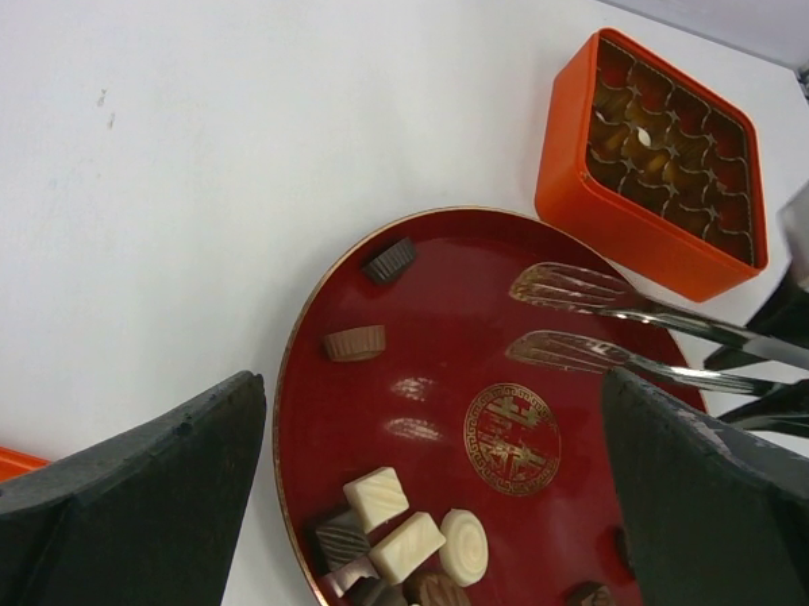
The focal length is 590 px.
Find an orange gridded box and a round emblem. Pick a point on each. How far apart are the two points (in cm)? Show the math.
Orange gridded box: pixel (650, 190), depth: about 45.2 cm
Round emblem: pixel (511, 424), depth: about 36.2 cm
Gap in the image plane: about 20.2 cm
Depth gap = 45.2 - 36.2 = 9.0 cm
Distance = sqrt(gap in the image plane^2 + depth gap^2) = sqrt(20.2^2 + 9.0^2) = 22.1 cm
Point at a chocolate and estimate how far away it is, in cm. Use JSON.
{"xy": [435, 590], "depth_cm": 28.9}
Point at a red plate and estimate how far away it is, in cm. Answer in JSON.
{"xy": [439, 410], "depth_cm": 34.5}
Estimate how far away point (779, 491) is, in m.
0.073
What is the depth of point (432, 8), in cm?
49.5
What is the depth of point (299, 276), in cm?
34.4
